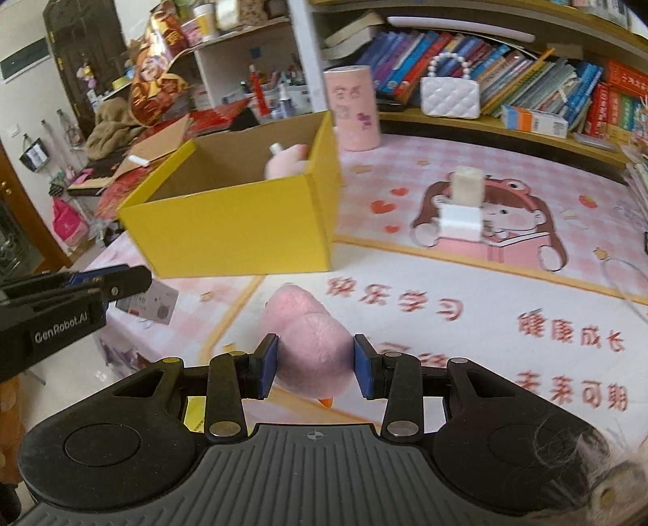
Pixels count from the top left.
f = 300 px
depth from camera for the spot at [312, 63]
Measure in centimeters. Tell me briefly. The spot at [312, 63] has a depth from the camera of 54.3 cm.
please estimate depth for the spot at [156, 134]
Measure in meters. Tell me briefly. The spot at [156, 134] appears at a camera distance of 0.791 m.
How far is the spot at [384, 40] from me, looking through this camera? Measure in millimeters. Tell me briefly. The estimated depth of the spot at [384, 40] from the camera is 511 mm.
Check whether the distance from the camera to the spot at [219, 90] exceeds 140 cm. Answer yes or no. No
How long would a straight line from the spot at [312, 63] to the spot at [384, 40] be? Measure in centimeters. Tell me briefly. The estimated distance from the spot at [384, 40] to the spot at [312, 63] is 17.3 cm.
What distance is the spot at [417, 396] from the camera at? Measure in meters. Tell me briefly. The estimated depth of the spot at [417, 396] from the camera is 0.069 m.
